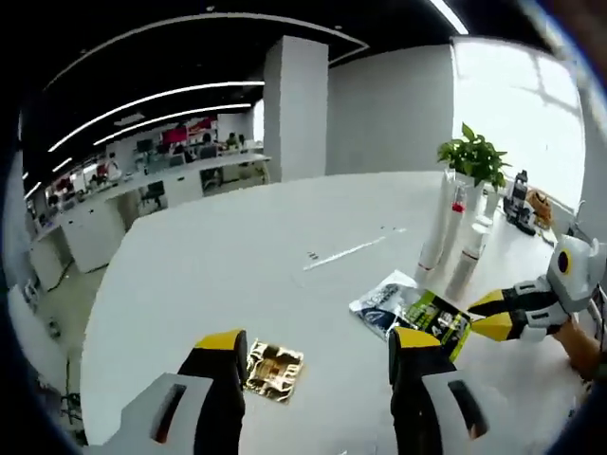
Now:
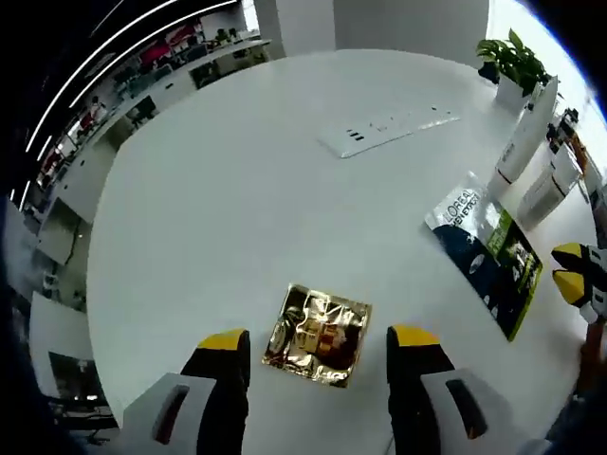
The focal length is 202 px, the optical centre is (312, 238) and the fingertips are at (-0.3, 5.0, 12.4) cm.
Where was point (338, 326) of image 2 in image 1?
[282, 364]
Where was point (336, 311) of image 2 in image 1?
[282, 355]
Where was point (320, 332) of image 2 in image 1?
[271, 367]
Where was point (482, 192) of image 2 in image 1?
[406, 283]
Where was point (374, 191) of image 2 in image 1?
[318, 292]
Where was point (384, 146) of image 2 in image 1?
[332, 262]
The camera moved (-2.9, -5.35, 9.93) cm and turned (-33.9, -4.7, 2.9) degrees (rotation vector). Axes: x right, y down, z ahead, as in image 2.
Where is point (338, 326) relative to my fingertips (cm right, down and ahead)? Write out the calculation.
In image 1: (282, 364)
Lens distortion: too large to triangulate
Estimated depth ≈ 13.6 cm
Right of the camera ≈ 1.8 cm
Down from the camera ≈ 6.4 cm
Offset = (right, down, depth) - fingertips = (1.8, 6.4, 13.6) - (-0.3, 5.0, 12.4) = (2.1, 1.4, 1.2) cm
If I closed now, would that point be between the fingertips? maybe
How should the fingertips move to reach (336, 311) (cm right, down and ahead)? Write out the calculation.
In image 1: (282, 355)
Lens distortion: too large to triangulate
Estimated depth ≈ 14.1 cm
Right of the camera ≈ 1.7 cm
Down from the camera ≈ 5.4 cm
Offset = (right, down, depth) - fingertips = (1.7, 5.4, 14.1) - (-0.3, 5.0, 12.4) = (2.0, 0.4, 1.7) cm
If I closed now, would that point be between the fingertips? no
